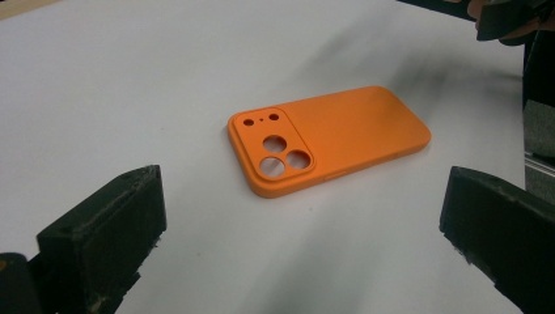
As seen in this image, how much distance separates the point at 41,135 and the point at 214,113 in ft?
0.40

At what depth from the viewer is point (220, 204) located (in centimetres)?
18.1

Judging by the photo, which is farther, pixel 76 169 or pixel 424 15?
pixel 424 15

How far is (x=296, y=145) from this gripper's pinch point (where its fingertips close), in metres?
0.09

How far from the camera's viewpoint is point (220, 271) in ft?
0.51

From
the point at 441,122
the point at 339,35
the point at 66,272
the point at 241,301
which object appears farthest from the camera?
the point at 339,35

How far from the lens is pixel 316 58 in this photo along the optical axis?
0.30 m

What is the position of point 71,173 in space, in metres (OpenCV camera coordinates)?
(-0.135, 0.011, 0.184)

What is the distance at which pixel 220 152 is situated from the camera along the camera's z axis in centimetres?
20.7

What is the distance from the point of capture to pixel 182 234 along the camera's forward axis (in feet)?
0.54

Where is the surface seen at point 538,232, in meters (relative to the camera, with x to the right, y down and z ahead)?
(0.056, 0.016, 0.060)

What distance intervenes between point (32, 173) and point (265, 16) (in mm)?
287

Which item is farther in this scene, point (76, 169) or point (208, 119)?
point (208, 119)

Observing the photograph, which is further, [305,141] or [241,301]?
[305,141]

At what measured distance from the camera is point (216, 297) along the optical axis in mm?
147

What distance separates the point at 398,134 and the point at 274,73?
0.13 meters

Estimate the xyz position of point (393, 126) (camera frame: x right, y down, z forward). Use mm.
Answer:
(93, -25, 228)

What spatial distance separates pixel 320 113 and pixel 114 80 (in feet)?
0.59

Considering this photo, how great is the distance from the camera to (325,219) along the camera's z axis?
0.594ft

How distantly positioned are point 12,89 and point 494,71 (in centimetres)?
47.0

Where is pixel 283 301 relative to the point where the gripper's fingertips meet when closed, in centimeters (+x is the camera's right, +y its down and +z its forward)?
(-0.7, 6.8, 3.5)

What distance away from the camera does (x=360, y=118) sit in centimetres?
22.9

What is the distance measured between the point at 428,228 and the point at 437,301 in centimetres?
4.5

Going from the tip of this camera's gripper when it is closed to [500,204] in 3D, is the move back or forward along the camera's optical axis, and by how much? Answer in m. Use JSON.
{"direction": "back", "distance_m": 0.050}

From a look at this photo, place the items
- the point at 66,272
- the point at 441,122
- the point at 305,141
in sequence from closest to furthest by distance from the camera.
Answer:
1. the point at 66,272
2. the point at 305,141
3. the point at 441,122

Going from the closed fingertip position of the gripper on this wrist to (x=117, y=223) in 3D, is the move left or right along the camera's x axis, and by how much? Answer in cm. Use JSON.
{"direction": "left", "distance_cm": 4.8}

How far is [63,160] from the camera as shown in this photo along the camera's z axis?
19.0 cm
